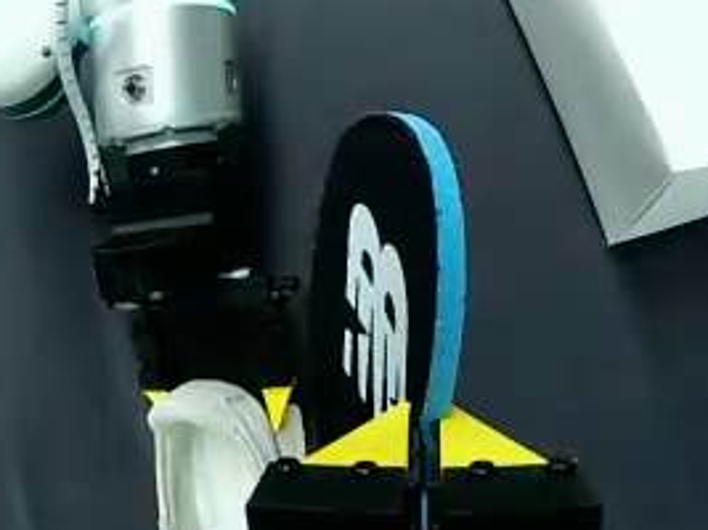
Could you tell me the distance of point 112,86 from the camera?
290 mm

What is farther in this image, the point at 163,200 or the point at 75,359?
the point at 75,359

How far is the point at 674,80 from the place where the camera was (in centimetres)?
28.5

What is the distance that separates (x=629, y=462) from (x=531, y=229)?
7.72 inches

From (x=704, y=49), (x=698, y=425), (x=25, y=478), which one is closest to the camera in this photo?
(x=704, y=49)

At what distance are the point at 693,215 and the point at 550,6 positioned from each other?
20.2 cm

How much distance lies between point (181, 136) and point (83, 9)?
105 millimetres

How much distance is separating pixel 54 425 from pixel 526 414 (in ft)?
1.266

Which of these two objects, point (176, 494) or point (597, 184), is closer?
point (176, 494)

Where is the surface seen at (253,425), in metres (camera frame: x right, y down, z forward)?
(-0.064, 0.101, 0.337)

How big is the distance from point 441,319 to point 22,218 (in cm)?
51.0

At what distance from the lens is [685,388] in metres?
0.363

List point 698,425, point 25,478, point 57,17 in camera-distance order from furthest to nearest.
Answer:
point 25,478 > point 698,425 > point 57,17

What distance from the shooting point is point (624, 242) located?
1.314 feet

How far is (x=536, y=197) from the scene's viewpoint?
420 mm

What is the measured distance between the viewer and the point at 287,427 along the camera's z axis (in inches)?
15.09

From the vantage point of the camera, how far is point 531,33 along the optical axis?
442mm

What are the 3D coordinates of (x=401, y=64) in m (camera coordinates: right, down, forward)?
(0.040, -0.177, 0.470)

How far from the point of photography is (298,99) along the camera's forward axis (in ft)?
1.555

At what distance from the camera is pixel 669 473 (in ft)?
1.140

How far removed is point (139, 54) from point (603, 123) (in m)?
0.306

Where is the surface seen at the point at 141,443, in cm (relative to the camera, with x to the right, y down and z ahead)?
(-17.1, 14.5, 40.8)

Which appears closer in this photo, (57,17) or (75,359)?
(57,17)
